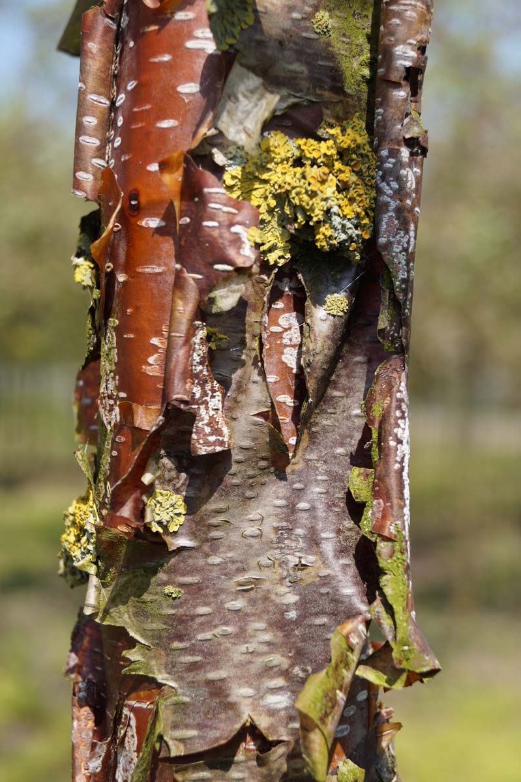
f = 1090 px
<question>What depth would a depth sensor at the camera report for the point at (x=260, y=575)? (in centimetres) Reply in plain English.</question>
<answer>The depth is 35.5 cm.</answer>
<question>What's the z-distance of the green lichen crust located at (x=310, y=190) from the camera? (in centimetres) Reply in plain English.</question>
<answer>The depth is 34.8 cm.</answer>
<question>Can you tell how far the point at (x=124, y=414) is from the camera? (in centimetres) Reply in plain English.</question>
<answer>Roughly 35.5 cm from the viewpoint.</answer>
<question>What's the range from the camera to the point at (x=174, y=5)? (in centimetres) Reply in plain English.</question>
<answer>34.4 cm or so.</answer>
